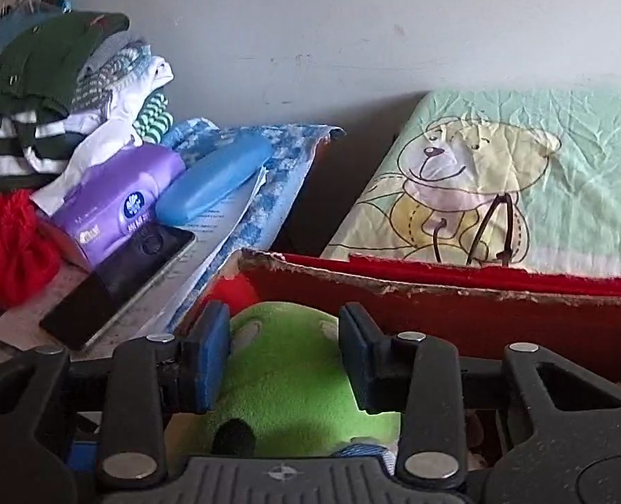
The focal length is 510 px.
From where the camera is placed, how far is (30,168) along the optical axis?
546 mm

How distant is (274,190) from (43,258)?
0.248m

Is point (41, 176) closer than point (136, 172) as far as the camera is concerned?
No

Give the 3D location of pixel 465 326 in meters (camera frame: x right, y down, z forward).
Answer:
(0.056, 0.028, 0.180)

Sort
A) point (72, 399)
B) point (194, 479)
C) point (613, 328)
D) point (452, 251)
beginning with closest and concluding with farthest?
1. point (194, 479)
2. point (72, 399)
3. point (613, 328)
4. point (452, 251)

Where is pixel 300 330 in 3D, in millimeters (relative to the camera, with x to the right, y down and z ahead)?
(-2, 20, 129)

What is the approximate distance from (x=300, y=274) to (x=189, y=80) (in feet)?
2.061

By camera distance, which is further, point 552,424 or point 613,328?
point 613,328

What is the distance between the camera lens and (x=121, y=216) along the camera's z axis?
48.2 cm

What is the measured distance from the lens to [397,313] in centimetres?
19.3

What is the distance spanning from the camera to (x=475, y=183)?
16.54 inches

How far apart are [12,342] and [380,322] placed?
38.0cm

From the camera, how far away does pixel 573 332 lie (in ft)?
0.526

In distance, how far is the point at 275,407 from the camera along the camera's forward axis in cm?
11.5

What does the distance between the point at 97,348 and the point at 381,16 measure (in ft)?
1.513

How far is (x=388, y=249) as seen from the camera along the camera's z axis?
0.388 m

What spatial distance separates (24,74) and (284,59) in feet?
1.101

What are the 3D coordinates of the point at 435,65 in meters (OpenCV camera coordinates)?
(0.148, -0.213, 0.559)

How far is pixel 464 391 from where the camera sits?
0.088m

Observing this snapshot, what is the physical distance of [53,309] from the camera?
43.5 centimetres

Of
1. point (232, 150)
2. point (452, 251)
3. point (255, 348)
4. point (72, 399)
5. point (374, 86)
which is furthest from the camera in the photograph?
point (374, 86)

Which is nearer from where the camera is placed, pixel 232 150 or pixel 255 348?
pixel 255 348

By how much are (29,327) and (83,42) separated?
1.086 ft
